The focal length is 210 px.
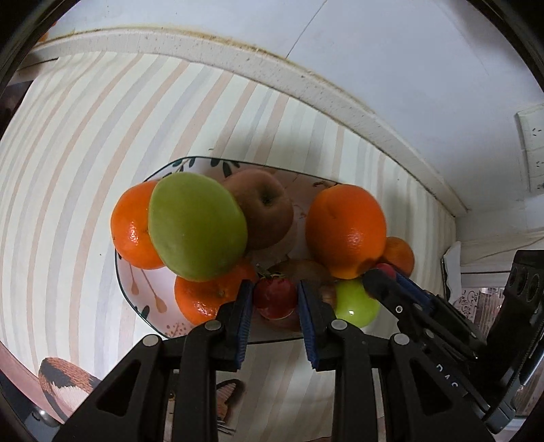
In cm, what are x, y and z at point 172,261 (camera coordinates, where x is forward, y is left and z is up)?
(9.3, 4.9, -1.5)

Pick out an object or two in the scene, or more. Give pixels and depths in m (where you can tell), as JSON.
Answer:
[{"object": "fruit plate", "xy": [127, 289], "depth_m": 0.130}, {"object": "leafy stem", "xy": [265, 272]}]

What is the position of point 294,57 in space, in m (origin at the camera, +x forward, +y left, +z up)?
(0.190, -0.026, 0.212)

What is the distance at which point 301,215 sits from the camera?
0.706ft

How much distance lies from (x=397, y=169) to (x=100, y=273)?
0.438 metres

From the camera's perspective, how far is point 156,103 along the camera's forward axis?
17.8cm

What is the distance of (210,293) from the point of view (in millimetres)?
127

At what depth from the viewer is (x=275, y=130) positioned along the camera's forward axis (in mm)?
227

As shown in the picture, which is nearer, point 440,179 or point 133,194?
point 133,194

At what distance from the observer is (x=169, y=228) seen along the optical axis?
86 millimetres

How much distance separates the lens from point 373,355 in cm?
6.2

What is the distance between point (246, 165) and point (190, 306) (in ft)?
0.413

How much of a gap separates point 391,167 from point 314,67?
0.671 ft

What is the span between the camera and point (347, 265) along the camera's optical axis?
0.525 ft

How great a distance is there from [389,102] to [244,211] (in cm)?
25.2

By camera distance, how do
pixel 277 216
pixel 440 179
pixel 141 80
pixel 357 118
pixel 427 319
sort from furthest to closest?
pixel 440 179
pixel 357 118
pixel 141 80
pixel 277 216
pixel 427 319

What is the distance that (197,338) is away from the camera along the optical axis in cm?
6.9

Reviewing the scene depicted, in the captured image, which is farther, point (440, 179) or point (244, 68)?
point (440, 179)
